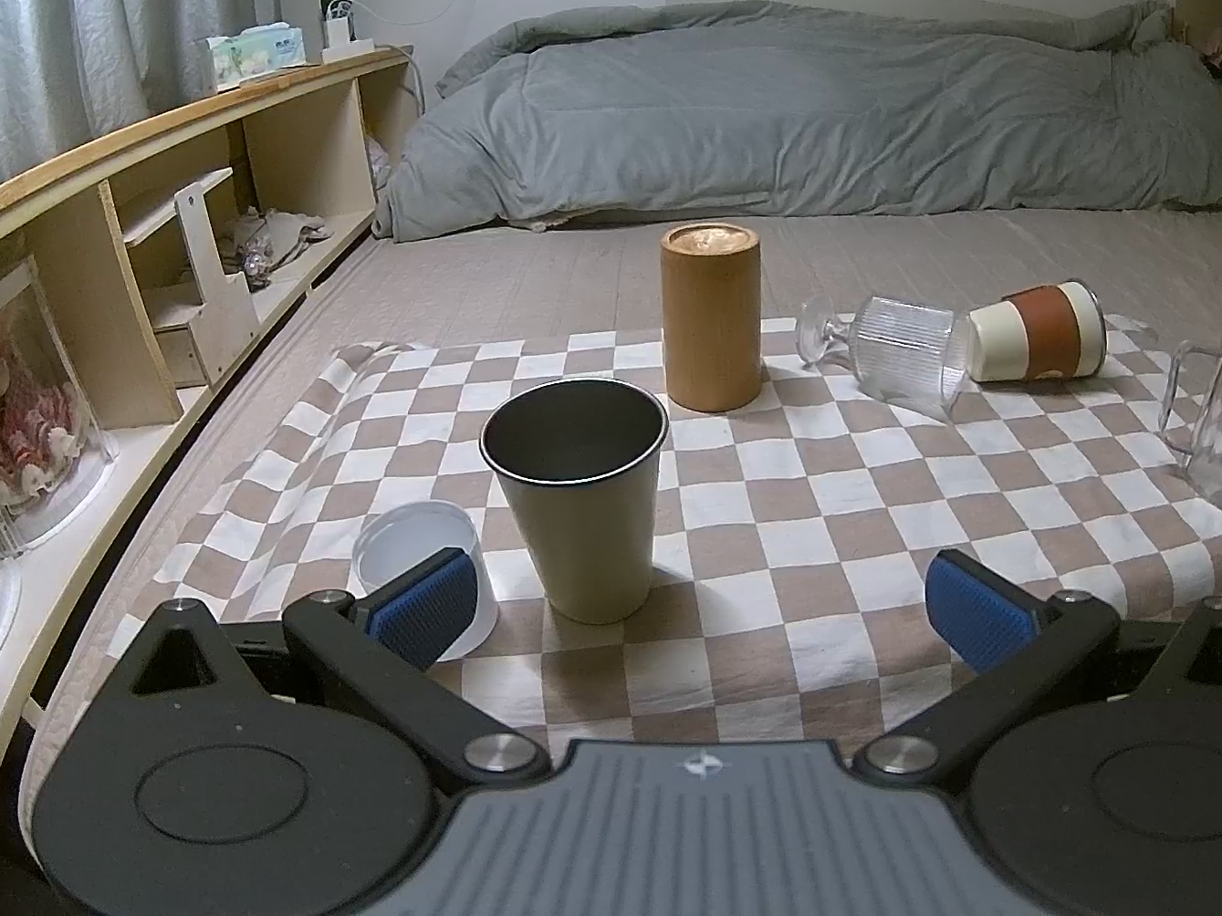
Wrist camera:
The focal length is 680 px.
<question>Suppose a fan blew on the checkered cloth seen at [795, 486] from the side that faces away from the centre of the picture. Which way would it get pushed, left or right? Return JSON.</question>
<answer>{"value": "left"}</answer>
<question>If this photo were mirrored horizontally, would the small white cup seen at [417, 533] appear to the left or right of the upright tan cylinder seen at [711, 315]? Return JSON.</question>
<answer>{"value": "right"}</answer>
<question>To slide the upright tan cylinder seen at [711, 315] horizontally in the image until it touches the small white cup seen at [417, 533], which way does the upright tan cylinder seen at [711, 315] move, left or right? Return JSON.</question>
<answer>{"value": "left"}</answer>
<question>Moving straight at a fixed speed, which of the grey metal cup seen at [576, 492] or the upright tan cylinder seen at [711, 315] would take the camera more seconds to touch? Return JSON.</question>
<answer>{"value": "the upright tan cylinder"}</answer>
